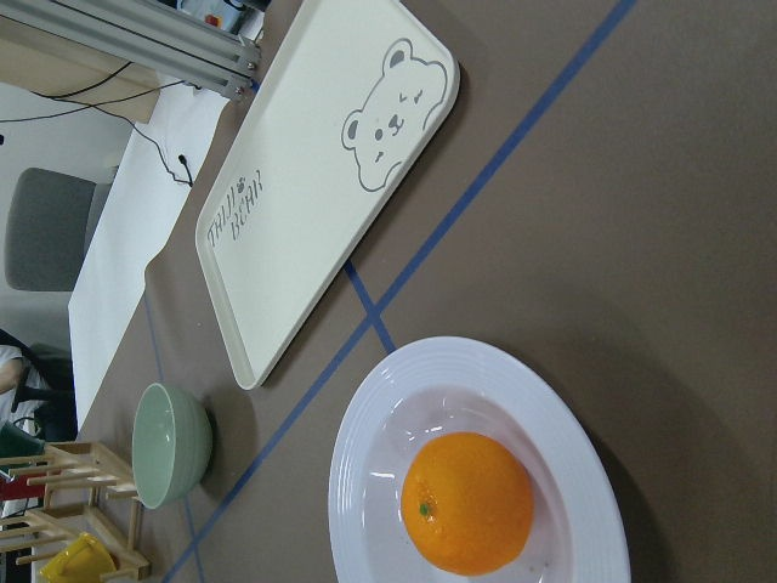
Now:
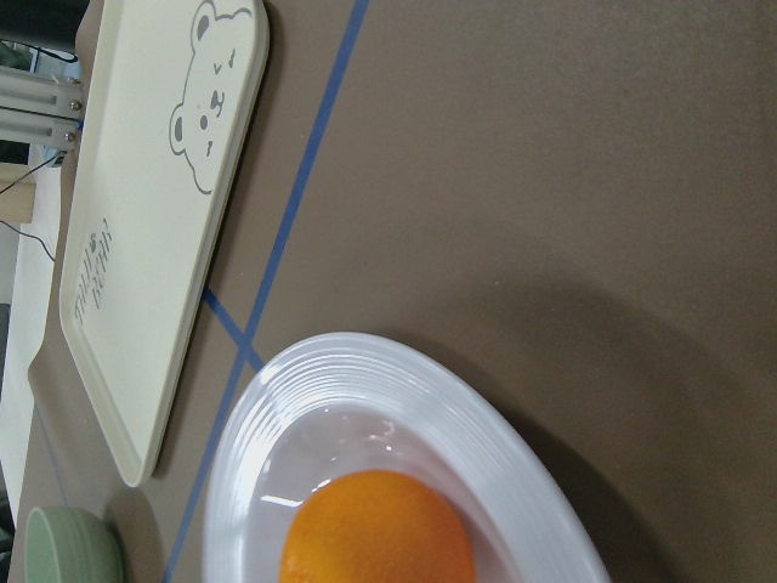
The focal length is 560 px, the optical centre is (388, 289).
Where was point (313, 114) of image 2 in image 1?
[479, 168]
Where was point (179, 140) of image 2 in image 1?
[351, 138]
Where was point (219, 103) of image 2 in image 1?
[397, 126]
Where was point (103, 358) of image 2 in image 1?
[231, 281]
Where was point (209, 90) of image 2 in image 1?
[390, 111]
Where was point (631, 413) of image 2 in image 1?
[658, 446]
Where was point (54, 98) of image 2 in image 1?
[236, 57]
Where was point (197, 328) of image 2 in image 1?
[332, 288]
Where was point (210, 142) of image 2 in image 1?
[381, 153]
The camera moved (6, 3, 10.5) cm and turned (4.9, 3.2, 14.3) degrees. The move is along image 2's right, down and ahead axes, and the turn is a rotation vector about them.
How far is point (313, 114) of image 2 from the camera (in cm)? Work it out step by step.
Match in image 1: (479, 168)
Lens distortion: small
With the camera's turn undone = (479, 168) rotated by (-4.9, -3.2, -14.3) degrees = (420, 203)
Disparity in x = 420 − 313 = 107 px
Pixels from centre = 420 − 388 = 32 px
Depth = (focal length × move right − pixels from centre × move ahead) ÷ disparity = (560 × 6 − 32 × 10.5) ÷ 107 = (3360 − 336) ÷ 107 = 3024 ÷ 107 = 28.3 cm
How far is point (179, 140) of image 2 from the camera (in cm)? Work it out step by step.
Match in image 1: (351, 138)
Lens distortion: small
With the camera's turn undone = (351, 138) rotated by (-4.9, -3.2, -14.3) degrees = (291, 204)
Disparity in x = 291 − 179 = 112 px
Pixels from centre = 291 − 388 = -97 px
Depth = (focal length × move right − pixels from centre × move ahead) ÷ disparity = (560 × 6 − (-97) × 10.5) ÷ 112 = (3360 − (-1018.5)) ÷ 112 = 4378.5 ÷ 112 = 39.1 cm
